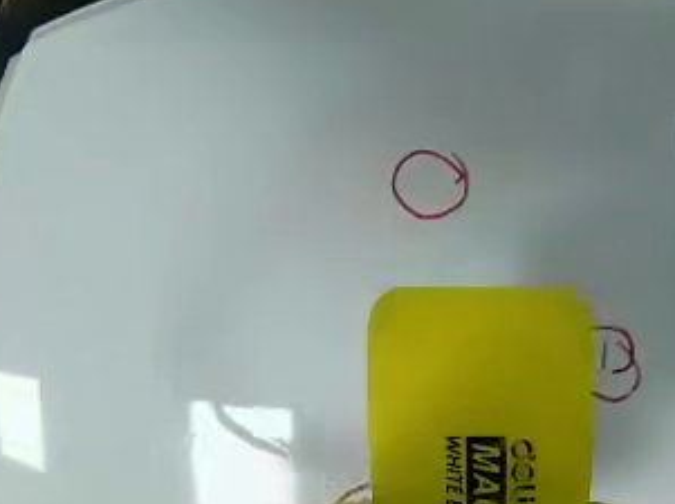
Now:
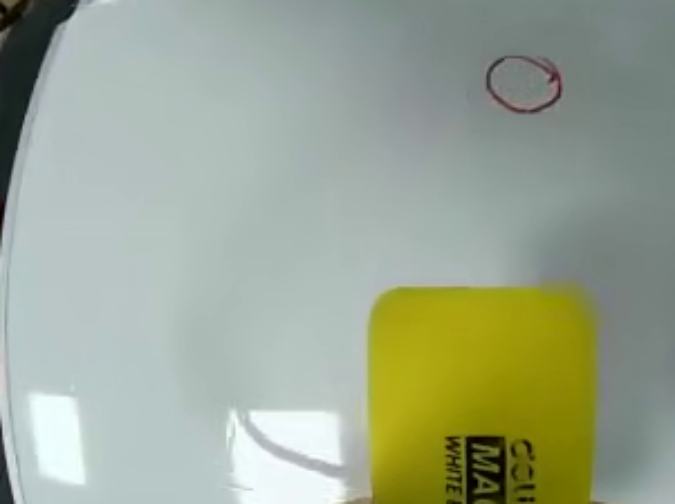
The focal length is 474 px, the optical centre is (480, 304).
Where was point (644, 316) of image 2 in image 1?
hidden
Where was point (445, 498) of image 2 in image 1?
moved
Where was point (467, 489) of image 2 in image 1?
moved
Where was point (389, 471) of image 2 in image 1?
moved
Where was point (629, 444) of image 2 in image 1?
out of view
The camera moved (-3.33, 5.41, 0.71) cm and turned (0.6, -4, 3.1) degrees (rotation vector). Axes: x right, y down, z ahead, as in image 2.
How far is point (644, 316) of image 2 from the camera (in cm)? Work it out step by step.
Same point in image 1: hidden, so can't triangulate
Depth ~ 19.8 cm
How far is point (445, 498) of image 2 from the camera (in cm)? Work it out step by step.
Same point in image 1: it moved, so can't triangulate
Depth ~ 8.8 cm
